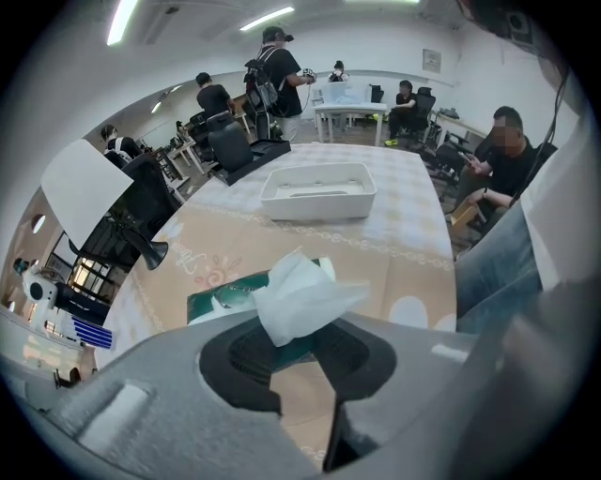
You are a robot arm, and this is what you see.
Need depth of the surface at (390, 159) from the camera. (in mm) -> 387
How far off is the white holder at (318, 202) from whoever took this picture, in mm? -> 244
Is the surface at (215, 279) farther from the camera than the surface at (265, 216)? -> no
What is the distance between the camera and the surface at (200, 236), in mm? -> 328
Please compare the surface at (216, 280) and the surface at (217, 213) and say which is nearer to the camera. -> surface at (216, 280)
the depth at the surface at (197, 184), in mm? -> 2408
